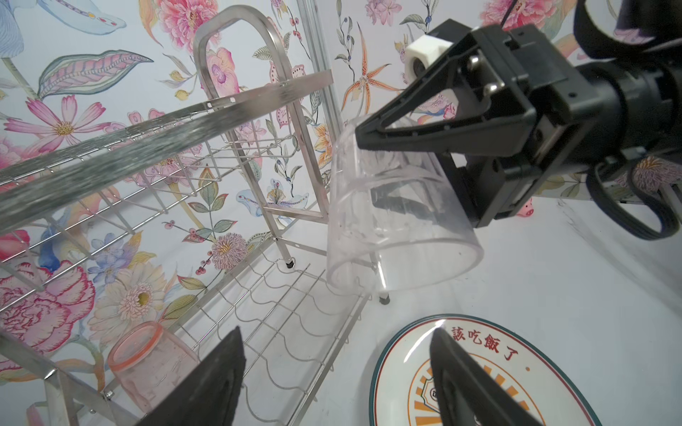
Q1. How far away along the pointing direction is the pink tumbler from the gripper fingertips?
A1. 11.3 cm

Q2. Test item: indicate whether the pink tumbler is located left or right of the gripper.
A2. Left

